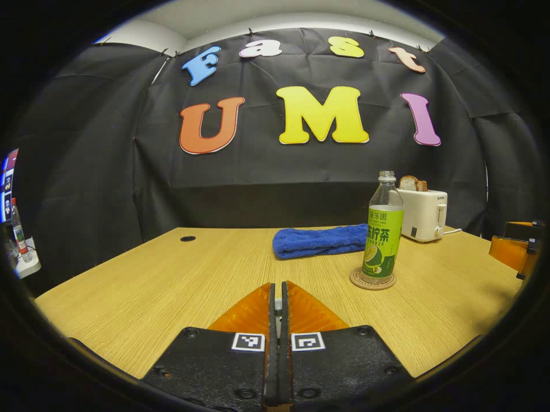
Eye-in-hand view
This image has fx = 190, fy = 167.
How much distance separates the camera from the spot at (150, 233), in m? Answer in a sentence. Along the camera's viewing axis, the spot at (150, 233) is 0.752 metres out.
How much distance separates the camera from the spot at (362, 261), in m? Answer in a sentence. Along the camera's viewing axis, the spot at (362, 261) is 0.358 metres out.
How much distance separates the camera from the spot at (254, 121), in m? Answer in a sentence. Along the camera's viewing axis, the spot at (254, 121) is 0.654 metres out.
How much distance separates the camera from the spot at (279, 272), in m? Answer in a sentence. Along the camera's viewing axis, the spot at (279, 272) is 0.347 metres out.
